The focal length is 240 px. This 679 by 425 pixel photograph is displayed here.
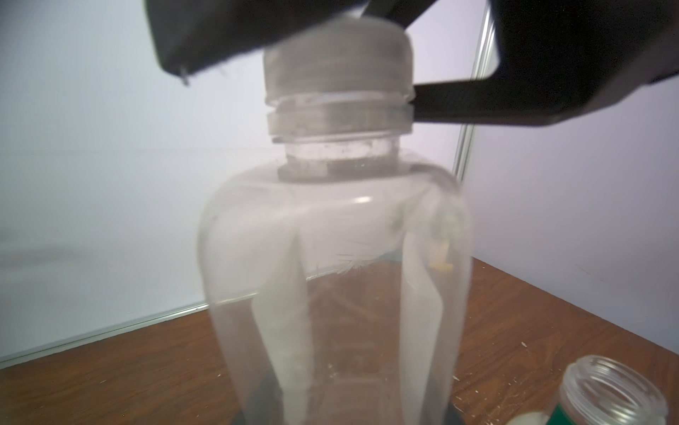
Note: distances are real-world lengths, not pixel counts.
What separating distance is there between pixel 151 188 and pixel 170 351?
0.262m

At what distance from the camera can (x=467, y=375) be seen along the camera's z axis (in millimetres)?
362

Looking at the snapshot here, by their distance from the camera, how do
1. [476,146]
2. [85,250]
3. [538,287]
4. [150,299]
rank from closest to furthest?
[85,250] → [150,299] → [538,287] → [476,146]

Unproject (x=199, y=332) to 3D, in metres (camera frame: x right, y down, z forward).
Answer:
(-0.252, 0.171, 0.426)

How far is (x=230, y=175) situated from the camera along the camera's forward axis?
0.475m

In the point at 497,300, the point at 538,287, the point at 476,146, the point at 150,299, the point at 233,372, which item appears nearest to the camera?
the point at 233,372

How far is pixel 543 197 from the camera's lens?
588 millimetres

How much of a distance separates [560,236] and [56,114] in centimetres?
96.6

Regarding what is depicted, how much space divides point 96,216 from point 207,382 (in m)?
0.314

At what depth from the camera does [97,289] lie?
16.64 inches

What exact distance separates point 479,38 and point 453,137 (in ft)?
0.796

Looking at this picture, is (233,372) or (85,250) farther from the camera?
(85,250)

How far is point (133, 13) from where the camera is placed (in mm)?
346

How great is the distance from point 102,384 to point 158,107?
1.306ft

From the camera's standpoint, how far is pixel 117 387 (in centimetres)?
33.3

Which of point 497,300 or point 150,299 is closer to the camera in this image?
point 150,299

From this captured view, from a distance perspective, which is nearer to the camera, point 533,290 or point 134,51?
point 134,51

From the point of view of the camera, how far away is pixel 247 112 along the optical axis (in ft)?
1.492

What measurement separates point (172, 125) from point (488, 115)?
491 mm

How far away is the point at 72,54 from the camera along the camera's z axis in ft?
1.080

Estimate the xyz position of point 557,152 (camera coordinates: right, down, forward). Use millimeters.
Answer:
(505, -169, 551)

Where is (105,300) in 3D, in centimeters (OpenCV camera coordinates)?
(-42.8, 12.0, 43.3)

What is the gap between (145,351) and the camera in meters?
0.388
